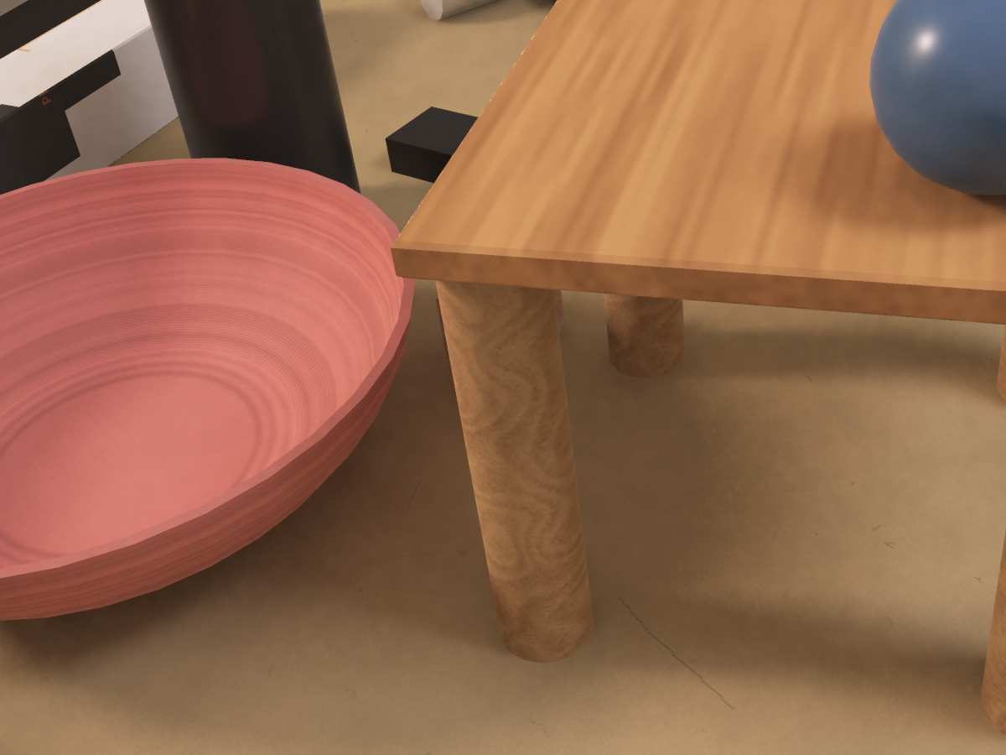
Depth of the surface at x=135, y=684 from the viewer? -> 31.1 centimeters
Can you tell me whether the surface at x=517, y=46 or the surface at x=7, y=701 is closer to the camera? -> The surface at x=7, y=701
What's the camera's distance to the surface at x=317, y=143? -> 43.0 centimeters
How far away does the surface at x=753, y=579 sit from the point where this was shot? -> 31.4 centimeters
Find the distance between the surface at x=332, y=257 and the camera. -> 39.3 centimeters
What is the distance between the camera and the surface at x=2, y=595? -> 27.9 centimeters
